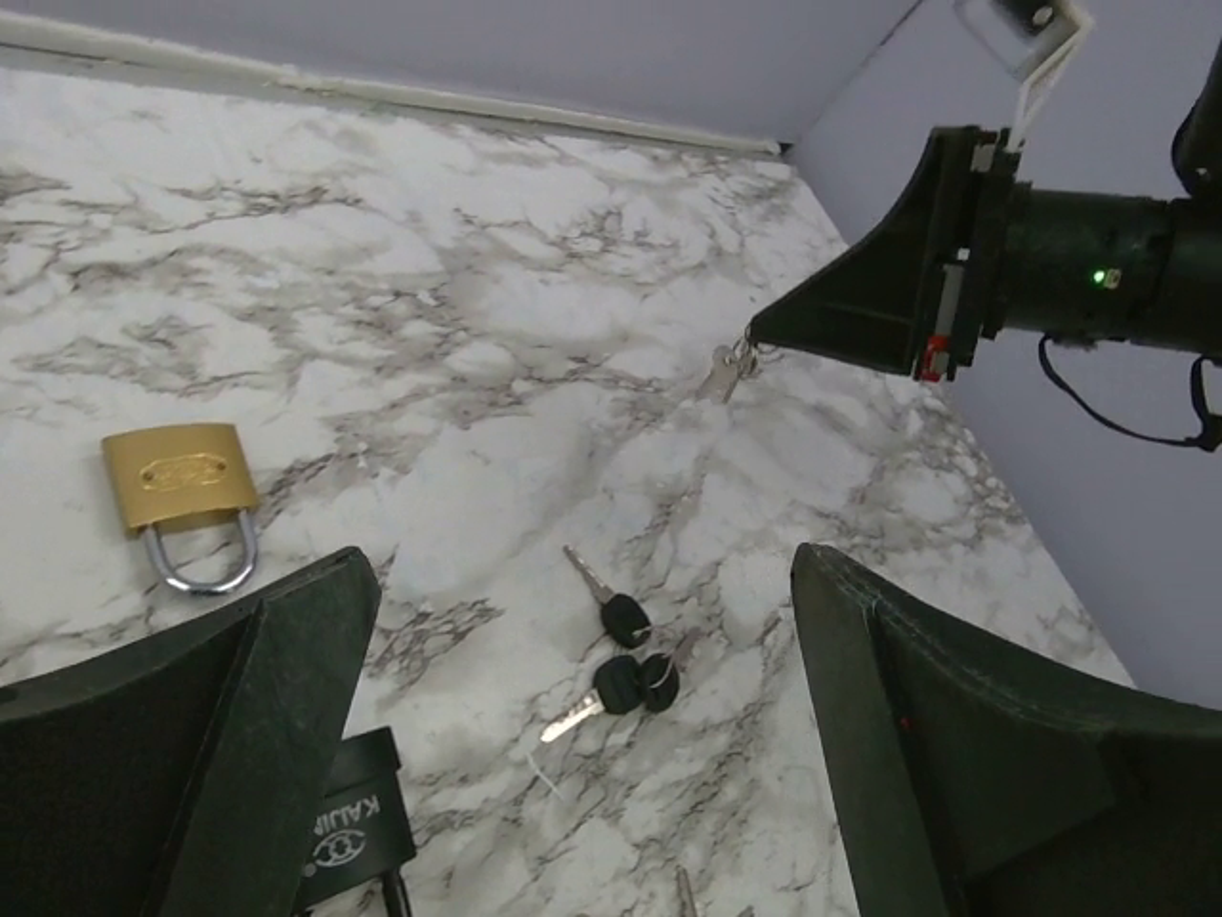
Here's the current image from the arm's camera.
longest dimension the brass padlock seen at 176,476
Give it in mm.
About 69 mm
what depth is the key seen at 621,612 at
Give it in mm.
About 383 mm
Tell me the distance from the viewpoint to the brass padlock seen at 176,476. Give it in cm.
About 28.8 cm
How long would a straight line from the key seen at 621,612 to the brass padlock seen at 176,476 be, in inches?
About 8.2 in
